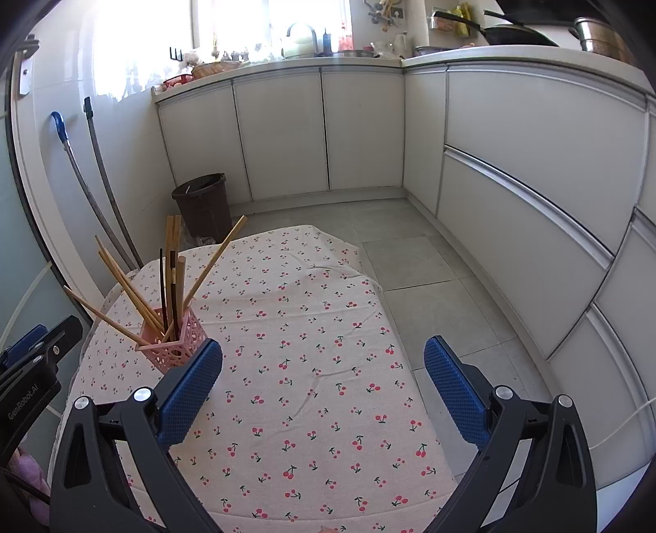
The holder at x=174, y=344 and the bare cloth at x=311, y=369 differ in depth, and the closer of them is the holder.
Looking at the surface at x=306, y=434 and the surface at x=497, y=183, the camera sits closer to the surface at x=306, y=434.
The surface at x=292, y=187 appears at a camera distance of 124 centimetres.
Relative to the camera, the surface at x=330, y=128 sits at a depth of 106 centimetres.
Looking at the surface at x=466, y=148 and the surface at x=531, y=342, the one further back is the surface at x=466, y=148.
